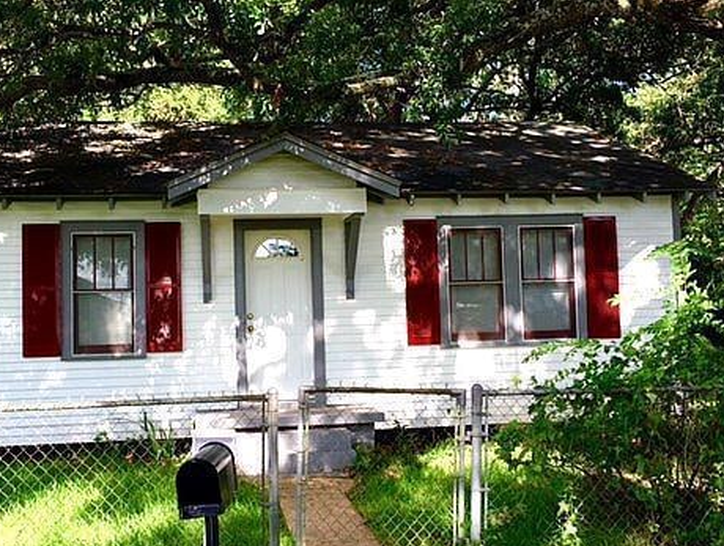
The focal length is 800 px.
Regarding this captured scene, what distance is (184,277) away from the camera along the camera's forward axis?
9696mm

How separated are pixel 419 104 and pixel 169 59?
3980mm

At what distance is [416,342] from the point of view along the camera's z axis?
10.1 meters

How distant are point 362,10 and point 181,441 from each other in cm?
591

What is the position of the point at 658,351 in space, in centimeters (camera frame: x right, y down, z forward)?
(192, 51, 528)

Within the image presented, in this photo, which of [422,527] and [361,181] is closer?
[422,527]

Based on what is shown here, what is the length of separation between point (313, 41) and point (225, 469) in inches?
291

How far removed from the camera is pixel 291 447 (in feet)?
27.7

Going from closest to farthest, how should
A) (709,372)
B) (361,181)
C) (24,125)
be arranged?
(709,372), (361,181), (24,125)

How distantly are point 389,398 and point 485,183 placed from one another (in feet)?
9.77

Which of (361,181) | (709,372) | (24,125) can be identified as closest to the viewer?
(709,372)

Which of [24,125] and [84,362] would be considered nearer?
[84,362]

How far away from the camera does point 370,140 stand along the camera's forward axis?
12095 millimetres

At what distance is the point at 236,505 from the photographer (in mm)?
6619

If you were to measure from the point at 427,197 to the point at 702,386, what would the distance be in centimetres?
556

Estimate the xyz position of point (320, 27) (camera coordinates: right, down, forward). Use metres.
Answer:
(-0.51, -2.98, 9.76)

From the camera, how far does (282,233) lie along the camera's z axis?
32.8 feet

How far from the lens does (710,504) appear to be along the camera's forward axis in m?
5.24

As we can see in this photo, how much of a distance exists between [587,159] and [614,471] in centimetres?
693

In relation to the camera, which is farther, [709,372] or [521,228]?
[521,228]

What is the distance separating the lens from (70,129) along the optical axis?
11.9m

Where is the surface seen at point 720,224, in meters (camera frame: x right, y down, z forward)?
(3.20, -0.44, 7.32)

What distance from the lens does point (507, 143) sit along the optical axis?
482 inches
